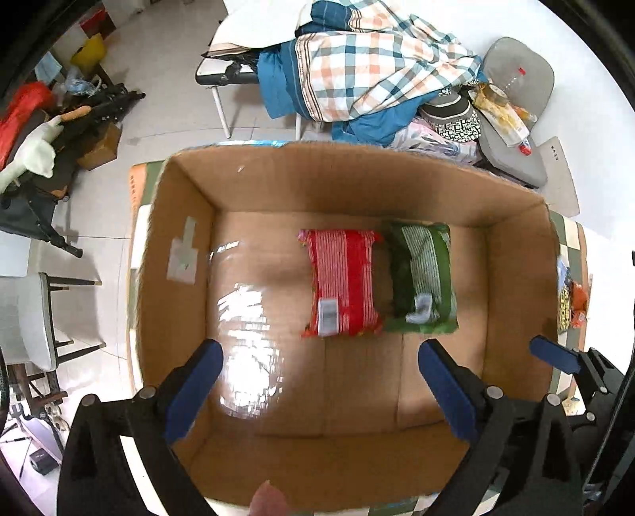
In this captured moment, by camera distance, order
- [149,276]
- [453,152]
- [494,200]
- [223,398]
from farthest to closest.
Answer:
[453,152] → [223,398] → [494,200] → [149,276]

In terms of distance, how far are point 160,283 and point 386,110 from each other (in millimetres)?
757

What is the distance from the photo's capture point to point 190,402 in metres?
0.07

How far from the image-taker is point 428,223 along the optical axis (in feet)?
0.82

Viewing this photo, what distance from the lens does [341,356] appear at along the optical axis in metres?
0.23

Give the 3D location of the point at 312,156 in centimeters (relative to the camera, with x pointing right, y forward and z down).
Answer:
(-0.5, 15.0, -7.5)

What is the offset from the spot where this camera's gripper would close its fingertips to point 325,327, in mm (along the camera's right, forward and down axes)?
(5, 77, 15)

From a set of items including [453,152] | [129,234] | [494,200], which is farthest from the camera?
[129,234]

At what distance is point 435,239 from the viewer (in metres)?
0.21

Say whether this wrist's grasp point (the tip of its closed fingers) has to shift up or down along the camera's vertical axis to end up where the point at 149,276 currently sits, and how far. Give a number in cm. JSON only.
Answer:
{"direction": "up", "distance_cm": 3.0}

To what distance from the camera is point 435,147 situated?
2.400 feet

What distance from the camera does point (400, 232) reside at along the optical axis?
220mm

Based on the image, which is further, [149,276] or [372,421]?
[372,421]

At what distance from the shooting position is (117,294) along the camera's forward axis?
0.90 metres

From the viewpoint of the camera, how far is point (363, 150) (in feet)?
0.47

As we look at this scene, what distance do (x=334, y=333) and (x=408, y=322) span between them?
0.07 meters

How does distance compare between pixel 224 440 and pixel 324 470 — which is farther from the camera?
pixel 224 440

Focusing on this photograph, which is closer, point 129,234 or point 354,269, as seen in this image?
point 354,269

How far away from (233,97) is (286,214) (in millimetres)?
1268

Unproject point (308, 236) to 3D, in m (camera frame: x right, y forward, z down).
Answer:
(-0.009, 0.214, -0.030)

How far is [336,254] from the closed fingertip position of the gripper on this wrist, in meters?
0.10

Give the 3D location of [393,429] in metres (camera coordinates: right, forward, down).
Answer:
(0.084, 0.226, 0.182)

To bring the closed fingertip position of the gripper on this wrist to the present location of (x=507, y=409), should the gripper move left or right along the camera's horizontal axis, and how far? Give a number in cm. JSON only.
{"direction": "right", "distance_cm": 6.3}

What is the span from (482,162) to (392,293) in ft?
2.80

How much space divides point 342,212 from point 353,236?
0.04 metres

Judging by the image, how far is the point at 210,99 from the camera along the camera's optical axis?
101.5cm

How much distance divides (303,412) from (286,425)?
0.99 inches
